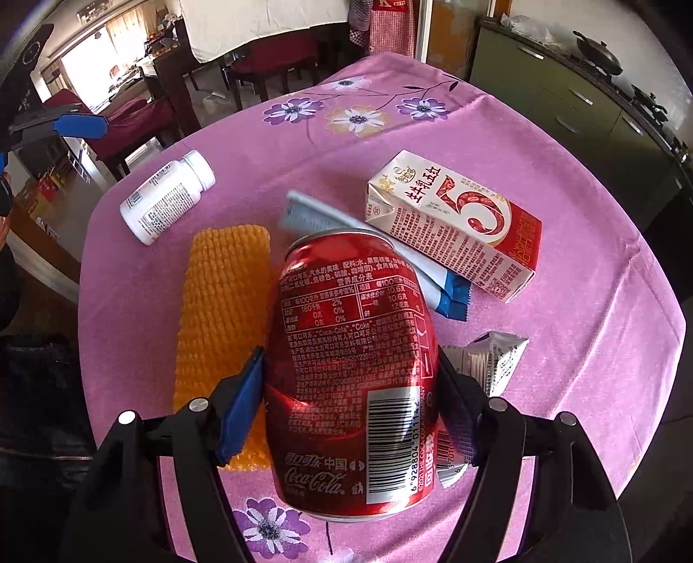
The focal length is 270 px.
What's the additional depth of the silver wrapper near column 490, row 355 compared with point column 222, row 431?
A: 2.4 cm
B: 3.9 cm
Answer: B
Figure out the depth difference between point column 160, row 289 and the closer point column 318, row 305
A: 14.4 cm
B: 6.9 cm
Answer: B
From where this photo was taken, how far away is the dented red cola can near column 351, row 368?
A: 8.9 cm
B: 17.9 cm
Answer: A
Estimate the distance between the camera and point column 394, row 203.
A: 69.5 cm
B: 15.5 cm
C: 32.8 cm
Answer: B
